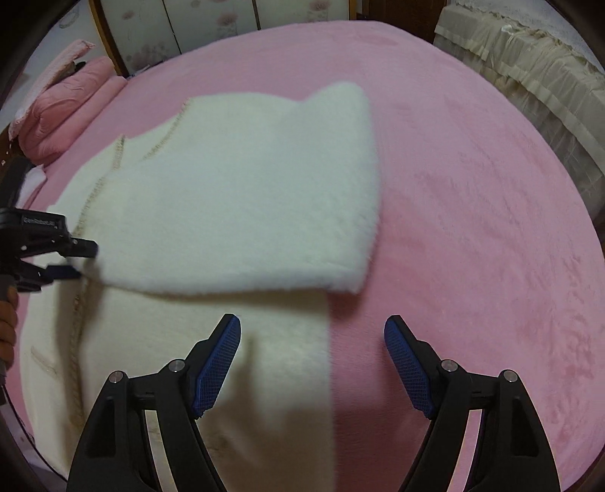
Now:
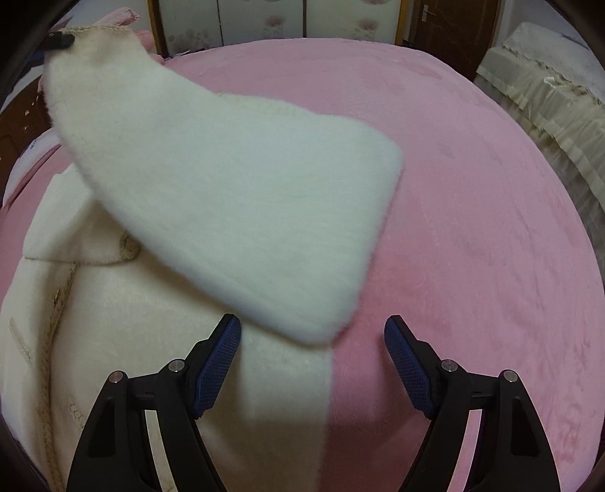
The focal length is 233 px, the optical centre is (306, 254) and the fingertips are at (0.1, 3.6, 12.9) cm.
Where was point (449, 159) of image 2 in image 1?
[420, 128]
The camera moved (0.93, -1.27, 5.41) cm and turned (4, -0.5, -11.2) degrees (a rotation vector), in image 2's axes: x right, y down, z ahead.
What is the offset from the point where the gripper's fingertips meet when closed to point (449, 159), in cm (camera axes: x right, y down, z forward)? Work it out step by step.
Match in image 1: (420, 128)
Lens distortion: too large to triangulate
Depth by eye ≈ 17.5 cm
Right of the camera ≈ 13.4 cm
Down from the camera ≈ -8.8 cm
Offset = (right, down, depth) − fingertips = (13.4, -8.8, 17.5) − (0.1, 3.6, 12.9) = (13.3, -12.4, 4.6) cm
Between the fingers? no
